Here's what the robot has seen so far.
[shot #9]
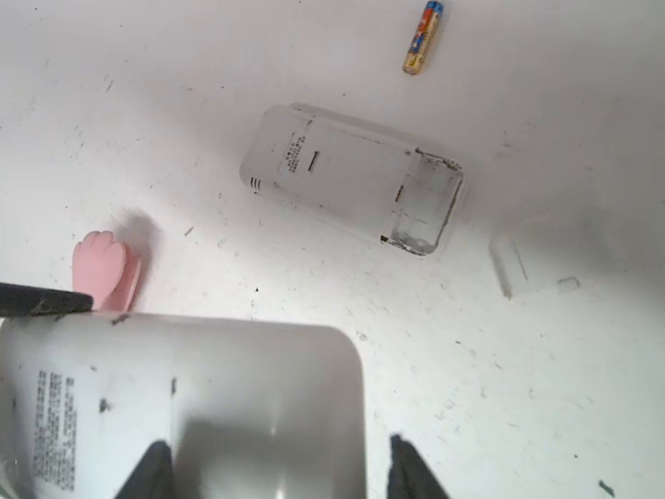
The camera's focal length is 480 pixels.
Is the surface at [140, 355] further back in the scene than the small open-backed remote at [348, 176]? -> Nope.
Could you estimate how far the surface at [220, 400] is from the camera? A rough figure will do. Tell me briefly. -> I'd say 9 cm.
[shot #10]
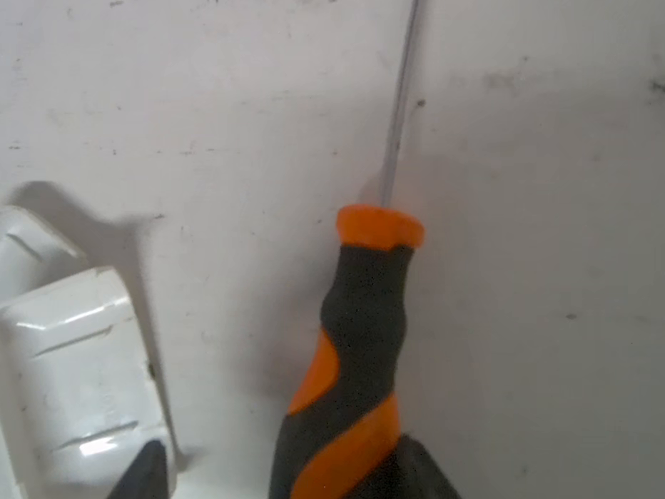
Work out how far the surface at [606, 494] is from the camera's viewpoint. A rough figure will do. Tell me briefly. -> Roughly 12 cm.
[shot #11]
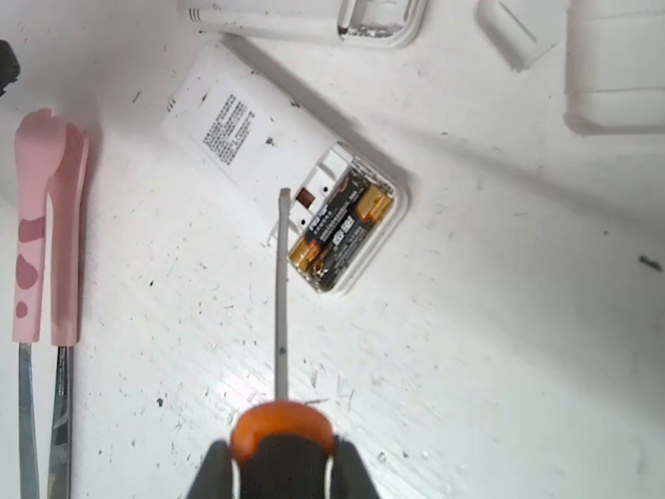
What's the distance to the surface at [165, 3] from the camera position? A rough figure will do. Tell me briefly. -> Around 26 cm.
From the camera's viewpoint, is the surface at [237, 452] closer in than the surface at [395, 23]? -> Yep.
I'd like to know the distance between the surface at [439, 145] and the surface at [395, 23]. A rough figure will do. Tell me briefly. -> Around 5 cm, point to point.
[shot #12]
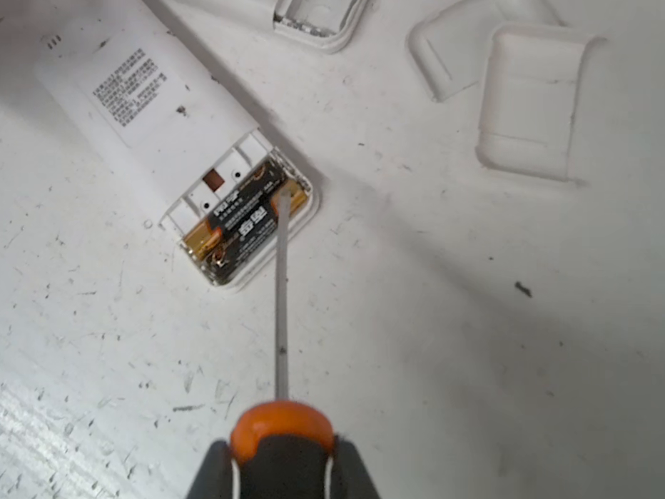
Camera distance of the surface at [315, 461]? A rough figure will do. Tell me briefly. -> Roughly 9 cm.
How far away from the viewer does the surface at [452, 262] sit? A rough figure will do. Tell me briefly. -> The camera is 18 cm from the surface at [452, 262].
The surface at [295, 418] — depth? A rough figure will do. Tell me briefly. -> Estimated at 9 cm.
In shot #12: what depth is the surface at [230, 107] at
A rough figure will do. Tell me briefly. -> Estimated at 18 cm.
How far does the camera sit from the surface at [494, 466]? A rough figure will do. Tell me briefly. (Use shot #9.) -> 24 cm, roughly.
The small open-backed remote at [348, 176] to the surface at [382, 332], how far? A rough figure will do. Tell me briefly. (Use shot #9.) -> roughly 8 cm
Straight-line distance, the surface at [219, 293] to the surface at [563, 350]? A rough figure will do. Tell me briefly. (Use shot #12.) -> About 12 cm apart.
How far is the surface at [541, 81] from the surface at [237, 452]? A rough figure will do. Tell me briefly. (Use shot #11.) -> approx 15 cm
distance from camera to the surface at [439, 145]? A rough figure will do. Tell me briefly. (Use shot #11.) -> Its depth is about 19 cm.
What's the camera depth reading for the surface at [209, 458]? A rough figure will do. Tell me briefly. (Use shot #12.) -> Estimated at 8 cm.
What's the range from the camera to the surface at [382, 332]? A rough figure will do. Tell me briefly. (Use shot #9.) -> Estimated at 27 cm.
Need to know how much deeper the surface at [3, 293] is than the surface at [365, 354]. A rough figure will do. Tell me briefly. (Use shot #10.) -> The gap is 2 cm.
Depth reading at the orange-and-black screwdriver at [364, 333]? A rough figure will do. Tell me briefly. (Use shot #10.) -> Around 10 cm.
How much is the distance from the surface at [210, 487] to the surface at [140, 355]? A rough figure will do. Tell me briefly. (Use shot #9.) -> approx 3 cm
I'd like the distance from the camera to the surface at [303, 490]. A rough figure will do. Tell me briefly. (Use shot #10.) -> Its depth is about 10 cm.
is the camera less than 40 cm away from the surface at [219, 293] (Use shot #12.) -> Yep.
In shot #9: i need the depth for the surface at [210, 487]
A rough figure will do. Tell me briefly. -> Roughly 9 cm.
